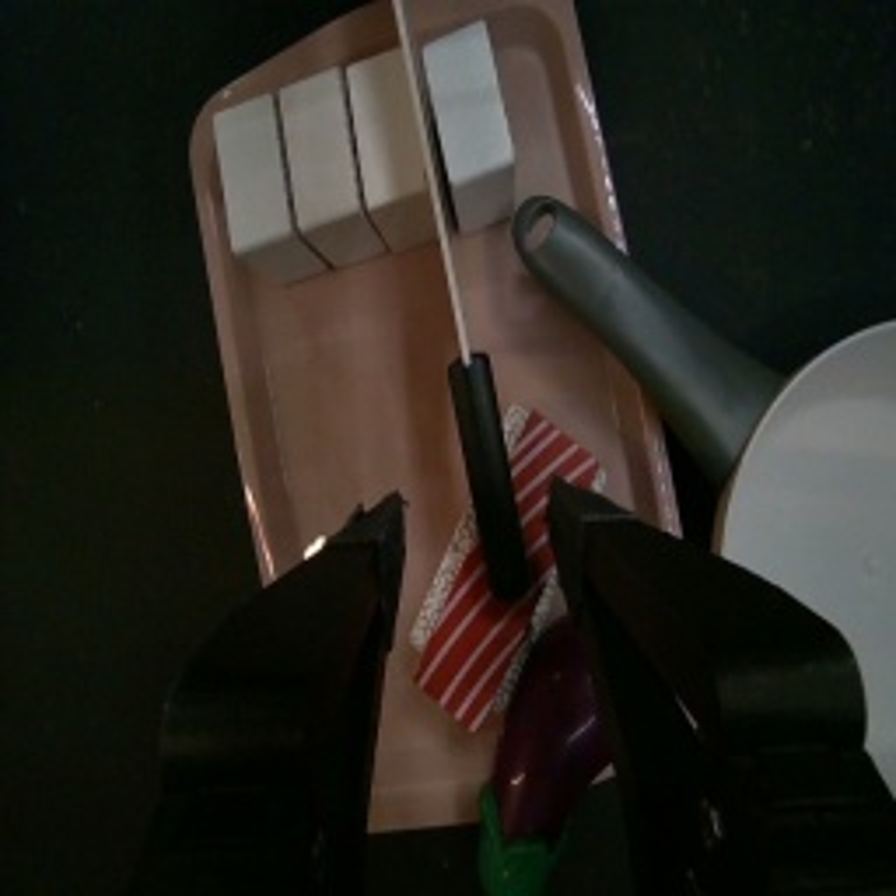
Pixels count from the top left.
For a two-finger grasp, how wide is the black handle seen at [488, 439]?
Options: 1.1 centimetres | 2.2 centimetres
1.1 centimetres
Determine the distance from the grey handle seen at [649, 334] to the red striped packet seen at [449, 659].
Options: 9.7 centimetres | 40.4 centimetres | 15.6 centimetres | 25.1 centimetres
9.7 centimetres
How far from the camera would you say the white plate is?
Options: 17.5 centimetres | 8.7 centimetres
17.5 centimetres
